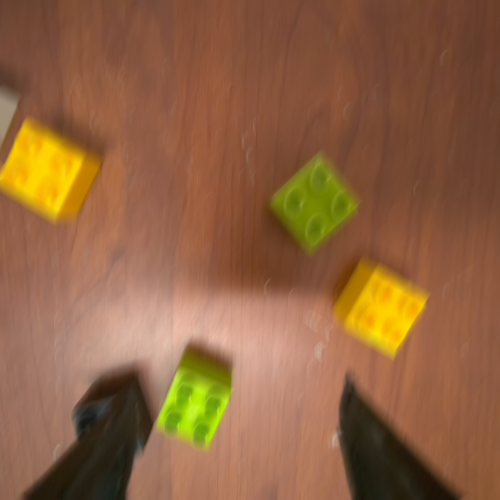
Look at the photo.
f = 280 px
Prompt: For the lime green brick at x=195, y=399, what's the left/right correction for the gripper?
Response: 2.8 centimetres left

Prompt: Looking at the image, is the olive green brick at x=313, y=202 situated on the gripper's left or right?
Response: right

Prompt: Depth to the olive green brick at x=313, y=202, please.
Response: approximately 13.7 centimetres

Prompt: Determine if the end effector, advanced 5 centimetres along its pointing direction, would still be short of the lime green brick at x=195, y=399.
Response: no

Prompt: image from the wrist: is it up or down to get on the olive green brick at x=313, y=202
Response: up

